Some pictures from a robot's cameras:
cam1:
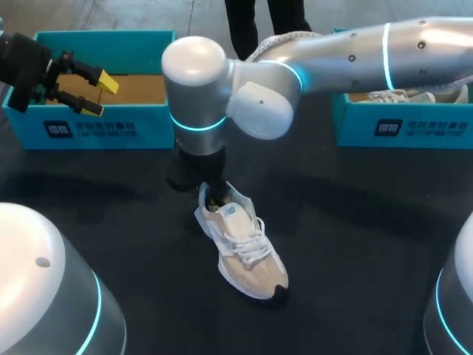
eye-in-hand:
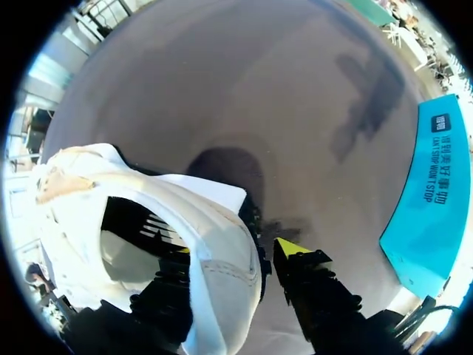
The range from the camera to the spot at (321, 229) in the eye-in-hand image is 14 cm.
